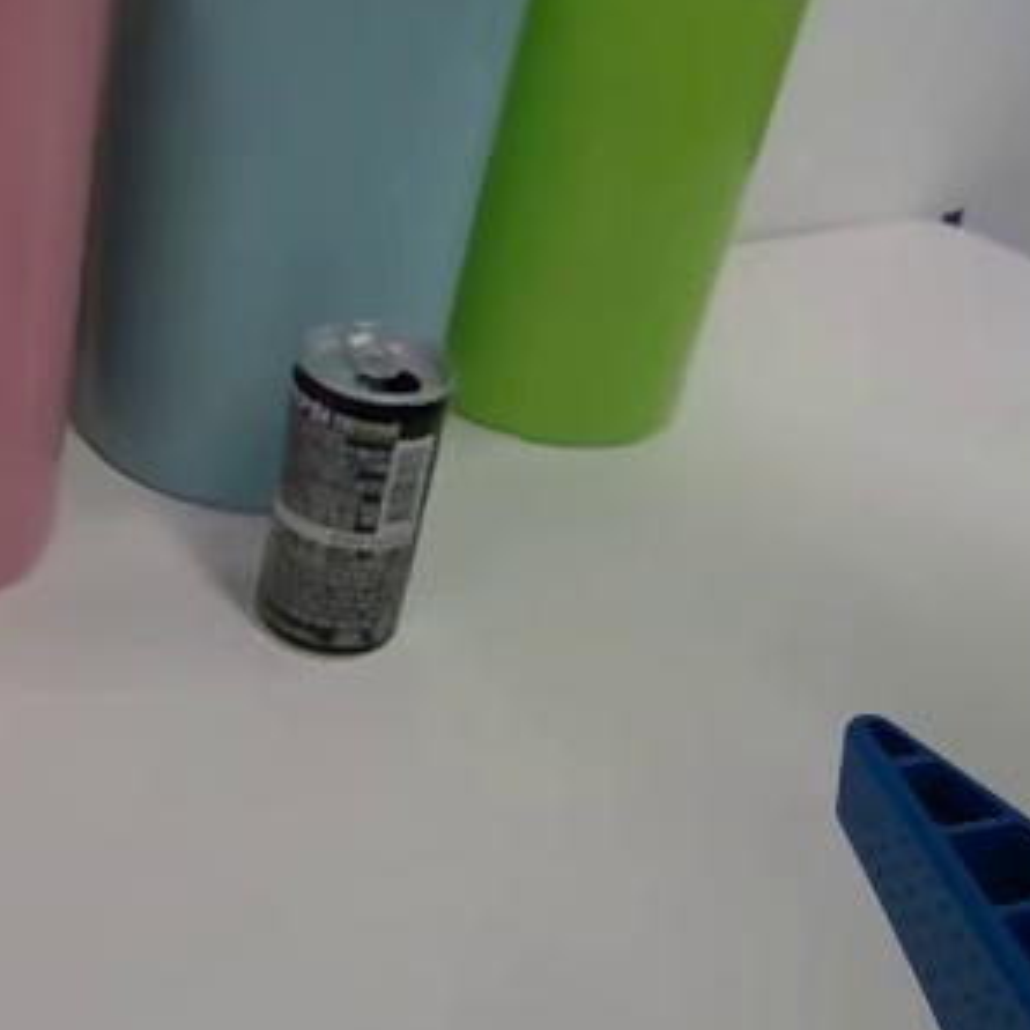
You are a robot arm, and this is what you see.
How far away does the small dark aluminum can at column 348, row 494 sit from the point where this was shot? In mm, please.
436 mm
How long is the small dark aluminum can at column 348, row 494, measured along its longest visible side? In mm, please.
110 mm
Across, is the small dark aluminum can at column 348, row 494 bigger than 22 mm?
yes
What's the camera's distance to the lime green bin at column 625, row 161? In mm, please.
564 mm
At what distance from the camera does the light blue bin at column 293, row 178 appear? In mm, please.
475 mm
